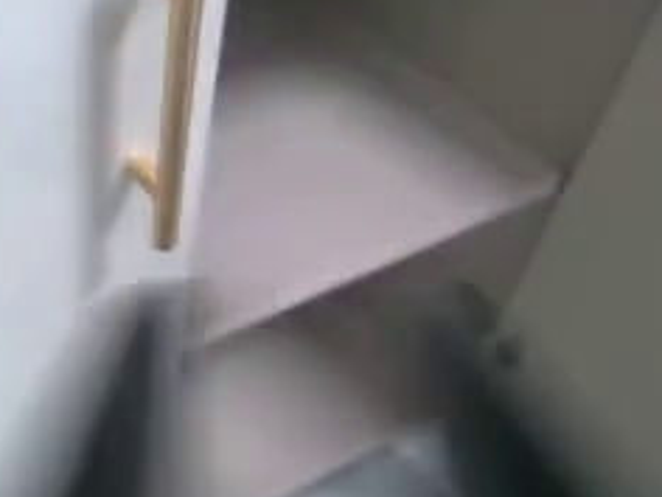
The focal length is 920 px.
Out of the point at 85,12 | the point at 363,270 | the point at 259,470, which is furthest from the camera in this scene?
the point at 259,470

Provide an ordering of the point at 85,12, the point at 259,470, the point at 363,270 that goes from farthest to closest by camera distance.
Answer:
the point at 259,470 > the point at 363,270 > the point at 85,12

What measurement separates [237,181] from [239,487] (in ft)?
0.96

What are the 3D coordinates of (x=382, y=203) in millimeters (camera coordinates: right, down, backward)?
(38, -33, -713)

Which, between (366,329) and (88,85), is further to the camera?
(366,329)

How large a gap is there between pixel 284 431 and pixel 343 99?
0.31m

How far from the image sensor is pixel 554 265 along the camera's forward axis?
0.79 meters

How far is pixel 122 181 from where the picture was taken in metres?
0.40

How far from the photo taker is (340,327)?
0.98 metres

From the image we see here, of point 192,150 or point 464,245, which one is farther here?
point 464,245

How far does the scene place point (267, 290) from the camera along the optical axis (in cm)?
61.6

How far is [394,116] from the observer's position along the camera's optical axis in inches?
31.67

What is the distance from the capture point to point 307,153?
745mm

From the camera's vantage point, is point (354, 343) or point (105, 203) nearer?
point (105, 203)

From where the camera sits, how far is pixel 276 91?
80.6 cm

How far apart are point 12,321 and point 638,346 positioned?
531 mm

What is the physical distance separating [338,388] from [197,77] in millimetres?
585

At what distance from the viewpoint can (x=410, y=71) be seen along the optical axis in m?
0.86

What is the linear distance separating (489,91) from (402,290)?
234mm

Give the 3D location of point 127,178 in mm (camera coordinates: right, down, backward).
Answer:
(-90, -31, -403)

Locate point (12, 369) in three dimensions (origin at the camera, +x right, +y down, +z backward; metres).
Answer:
(-0.156, 0.059, -0.432)

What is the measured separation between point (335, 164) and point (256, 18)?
0.754ft

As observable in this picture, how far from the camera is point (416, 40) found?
85.0cm
